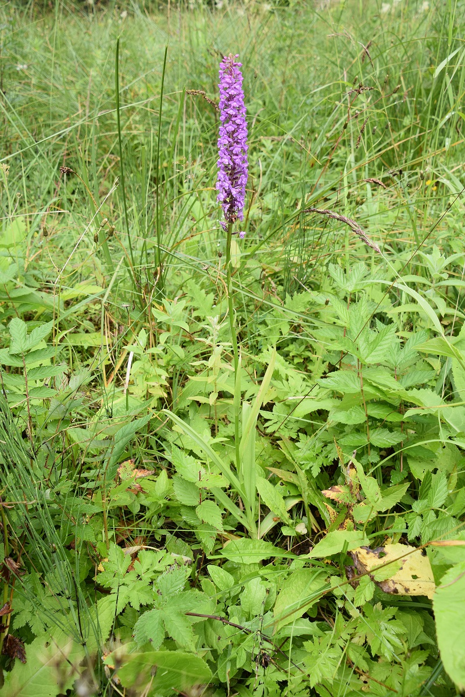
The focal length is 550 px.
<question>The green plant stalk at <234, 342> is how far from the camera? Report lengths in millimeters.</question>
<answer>451 millimeters.</answer>
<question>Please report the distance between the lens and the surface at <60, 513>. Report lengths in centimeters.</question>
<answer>44.2 centimeters.</answer>
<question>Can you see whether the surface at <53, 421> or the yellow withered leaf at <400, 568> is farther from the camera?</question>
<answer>The surface at <53, 421>.</answer>
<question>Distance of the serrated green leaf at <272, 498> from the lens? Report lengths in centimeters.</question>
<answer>48.2 centimeters.</answer>
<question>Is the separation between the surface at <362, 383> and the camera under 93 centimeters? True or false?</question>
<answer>True.</answer>
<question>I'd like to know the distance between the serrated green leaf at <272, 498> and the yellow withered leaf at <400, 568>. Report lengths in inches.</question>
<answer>4.7 inches.</answer>
